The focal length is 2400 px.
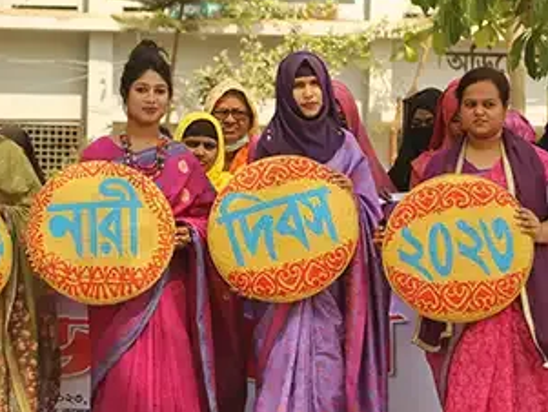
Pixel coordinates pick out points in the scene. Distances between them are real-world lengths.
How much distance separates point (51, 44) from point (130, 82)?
2655cm

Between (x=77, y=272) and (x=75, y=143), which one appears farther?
(x=75, y=143)

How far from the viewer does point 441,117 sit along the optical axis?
8987mm

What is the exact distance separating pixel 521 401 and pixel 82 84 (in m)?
27.2

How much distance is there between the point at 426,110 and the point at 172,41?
84.5ft

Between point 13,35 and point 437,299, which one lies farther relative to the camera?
point 13,35

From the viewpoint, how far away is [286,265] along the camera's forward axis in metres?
8.30

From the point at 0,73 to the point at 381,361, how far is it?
2684 cm

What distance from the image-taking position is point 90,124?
3478cm

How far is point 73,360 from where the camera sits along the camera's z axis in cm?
871

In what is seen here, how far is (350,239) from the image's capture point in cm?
834

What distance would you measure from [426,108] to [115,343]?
5.81 ft

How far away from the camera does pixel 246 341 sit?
8708 millimetres

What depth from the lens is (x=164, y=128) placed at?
29.1 feet

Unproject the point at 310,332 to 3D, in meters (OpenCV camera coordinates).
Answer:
(0.13, 0.44, 8.39)

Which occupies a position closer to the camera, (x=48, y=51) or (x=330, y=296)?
(x=330, y=296)

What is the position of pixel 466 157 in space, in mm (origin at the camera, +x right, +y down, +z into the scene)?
(675, -169, 8447)

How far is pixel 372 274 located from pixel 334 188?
345mm

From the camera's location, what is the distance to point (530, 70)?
12.1 metres

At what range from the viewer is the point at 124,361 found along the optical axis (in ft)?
27.4

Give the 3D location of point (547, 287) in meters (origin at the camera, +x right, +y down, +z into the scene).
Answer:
(0.93, 0.28, 8.26)
